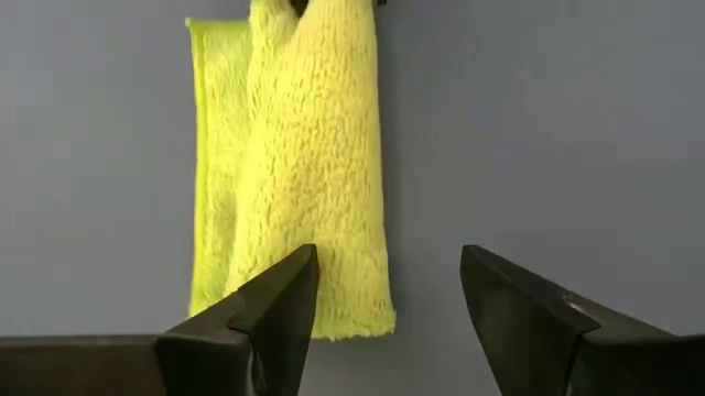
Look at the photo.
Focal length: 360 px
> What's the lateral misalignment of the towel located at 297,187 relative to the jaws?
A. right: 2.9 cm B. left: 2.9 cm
B
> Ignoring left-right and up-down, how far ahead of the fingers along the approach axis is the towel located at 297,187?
1.5 cm
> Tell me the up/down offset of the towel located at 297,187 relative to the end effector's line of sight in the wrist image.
Up: 2.0 cm
